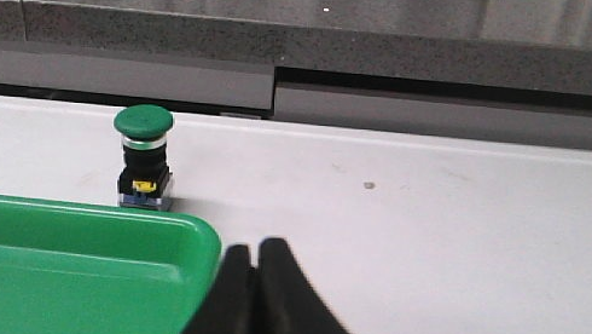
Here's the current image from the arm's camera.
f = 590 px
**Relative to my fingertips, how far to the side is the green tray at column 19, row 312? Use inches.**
5.2 inches left

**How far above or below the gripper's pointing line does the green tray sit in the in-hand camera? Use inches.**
5.7 inches down

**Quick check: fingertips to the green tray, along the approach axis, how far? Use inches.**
7.0 inches

